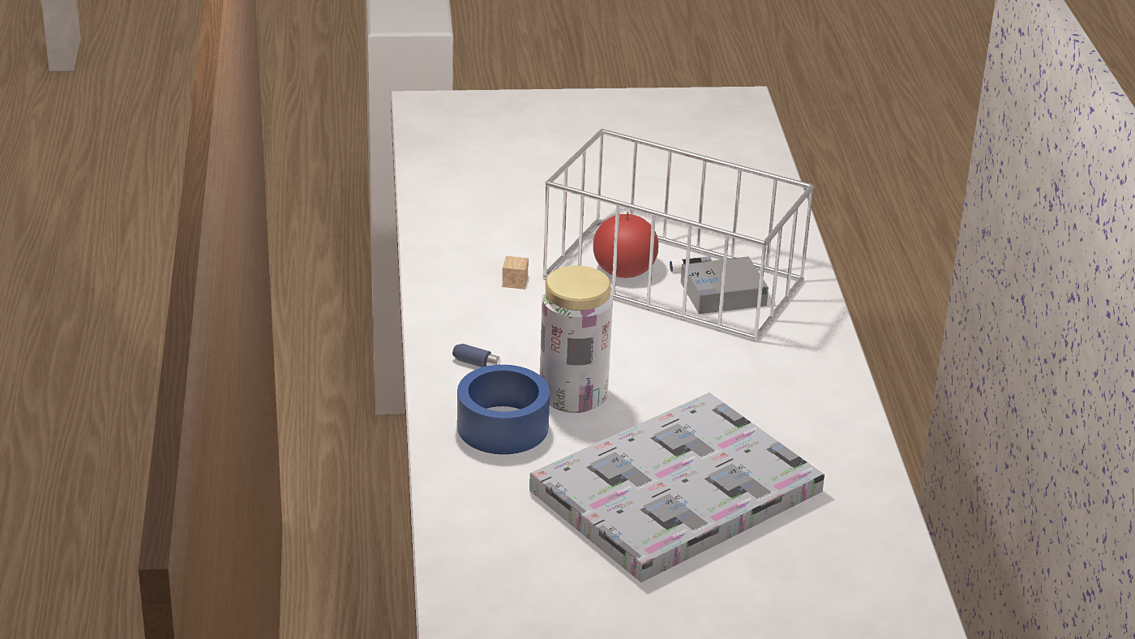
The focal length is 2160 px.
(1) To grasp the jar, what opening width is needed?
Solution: approx. 0.07 metres
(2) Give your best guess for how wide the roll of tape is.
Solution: approx. 0.10 metres
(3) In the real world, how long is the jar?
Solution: approx. 0.16 metres
